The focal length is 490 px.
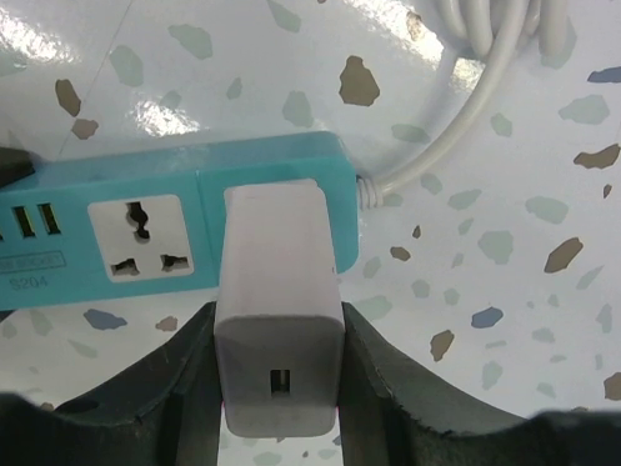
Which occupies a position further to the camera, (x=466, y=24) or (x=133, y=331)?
(x=133, y=331)

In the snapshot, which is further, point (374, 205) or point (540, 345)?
point (540, 345)

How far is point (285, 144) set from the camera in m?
0.19

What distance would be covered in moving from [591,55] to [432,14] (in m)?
0.07

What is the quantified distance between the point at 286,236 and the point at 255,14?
9.2 centimetres

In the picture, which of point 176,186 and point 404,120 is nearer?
point 176,186

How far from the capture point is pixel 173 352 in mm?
98

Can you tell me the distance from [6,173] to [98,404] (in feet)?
0.45

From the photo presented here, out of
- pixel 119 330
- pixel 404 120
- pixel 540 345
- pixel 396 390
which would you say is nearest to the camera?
pixel 396 390

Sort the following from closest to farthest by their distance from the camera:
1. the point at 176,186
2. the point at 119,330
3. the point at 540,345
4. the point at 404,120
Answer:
the point at 176,186, the point at 404,120, the point at 119,330, the point at 540,345

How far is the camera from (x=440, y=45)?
0.627 feet

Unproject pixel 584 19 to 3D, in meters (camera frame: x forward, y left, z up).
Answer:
(0.192, -0.103, 0.080)

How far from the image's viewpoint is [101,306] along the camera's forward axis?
22.5 cm

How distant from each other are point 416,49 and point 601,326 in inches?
6.82

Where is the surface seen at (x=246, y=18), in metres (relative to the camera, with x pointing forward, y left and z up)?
(0.181, 0.023, 0.078)

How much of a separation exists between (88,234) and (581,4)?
202 mm

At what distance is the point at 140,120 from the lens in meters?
0.19

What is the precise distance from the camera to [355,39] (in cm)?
18.7

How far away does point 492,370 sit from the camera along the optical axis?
0.861ft

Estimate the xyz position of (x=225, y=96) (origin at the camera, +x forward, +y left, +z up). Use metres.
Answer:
(0.191, 0.033, 0.053)

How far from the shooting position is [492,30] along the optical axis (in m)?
0.19

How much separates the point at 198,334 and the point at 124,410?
4.4 centimetres

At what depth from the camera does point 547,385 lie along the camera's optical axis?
0.27m
